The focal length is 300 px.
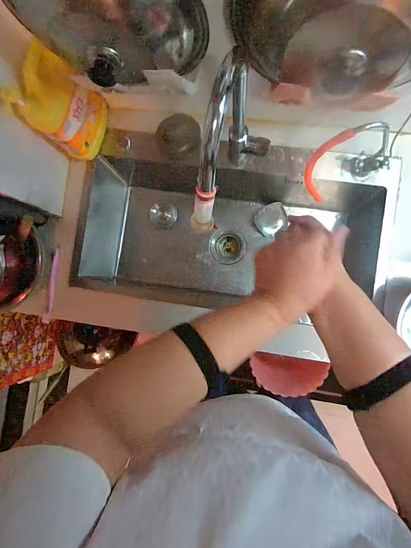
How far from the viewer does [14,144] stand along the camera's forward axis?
567 mm

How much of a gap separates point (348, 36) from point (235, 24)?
0.530 ft

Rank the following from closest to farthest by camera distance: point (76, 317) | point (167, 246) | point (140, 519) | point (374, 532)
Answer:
1. point (140, 519)
2. point (374, 532)
3. point (76, 317)
4. point (167, 246)

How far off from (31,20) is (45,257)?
44.0cm

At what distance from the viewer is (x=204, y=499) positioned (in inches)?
10.42

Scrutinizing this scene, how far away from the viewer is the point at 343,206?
0.85 m

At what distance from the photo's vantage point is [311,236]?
35.9 centimetres

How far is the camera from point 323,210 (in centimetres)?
89.1

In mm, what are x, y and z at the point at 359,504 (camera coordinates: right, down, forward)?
(152, 226, 297)

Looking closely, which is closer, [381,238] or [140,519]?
[140,519]

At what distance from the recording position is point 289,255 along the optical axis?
1.155ft

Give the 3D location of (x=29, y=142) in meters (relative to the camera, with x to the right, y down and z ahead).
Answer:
(-0.348, -0.260, 0.600)

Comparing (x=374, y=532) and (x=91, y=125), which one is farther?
(x=91, y=125)

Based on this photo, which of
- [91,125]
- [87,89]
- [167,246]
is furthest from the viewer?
[167,246]

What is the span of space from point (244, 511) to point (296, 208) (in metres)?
0.79

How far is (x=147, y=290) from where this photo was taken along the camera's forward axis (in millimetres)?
908

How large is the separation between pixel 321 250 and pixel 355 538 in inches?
10.76

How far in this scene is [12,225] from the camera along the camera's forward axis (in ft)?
1.98

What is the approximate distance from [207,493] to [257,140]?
2.004 feet

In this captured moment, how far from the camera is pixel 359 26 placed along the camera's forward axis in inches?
16.06

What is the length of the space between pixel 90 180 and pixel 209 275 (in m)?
0.42

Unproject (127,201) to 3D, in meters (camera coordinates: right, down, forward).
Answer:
(-0.242, -0.226, 0.935)

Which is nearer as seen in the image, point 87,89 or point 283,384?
point 87,89
